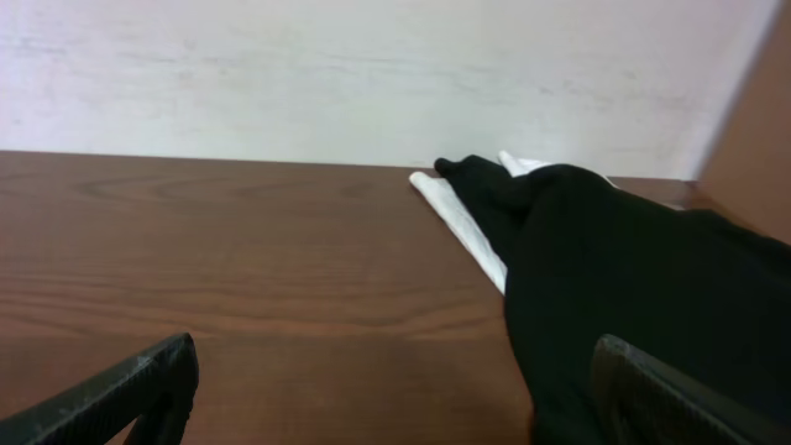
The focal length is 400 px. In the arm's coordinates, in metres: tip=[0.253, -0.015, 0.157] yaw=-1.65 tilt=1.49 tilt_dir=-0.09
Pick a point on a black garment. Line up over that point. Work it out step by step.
Black garment: pixel (644, 272)
Going straight down, the gripper lands: below the image
Gap right in the image ~ 0.239 m
Gap up in the image ~ 0.235 m
Image right, in the arm's axes = (cos(yaw), sin(yaw)) = (cos(-1.65), sin(-1.65)) = (-0.079, -0.997)
Image up, in the arm's axes = (-sin(yaw), cos(yaw)) = (0.997, -0.079)
Move = gap right * image right + gap up * image up = 0.239 * (-0.079, -0.997) + 0.235 * (0.997, -0.079) = (0.215, -0.257) m
Goal = tip + move = (0.253, -0.015) + (0.215, -0.257) = (0.468, -0.272) m
Length of the move = sqrt(0.215**2 + (-0.257)**2) = 0.335 m
Lined up before moving (within 0.02 m)? 0.335 >= 0.02, so no
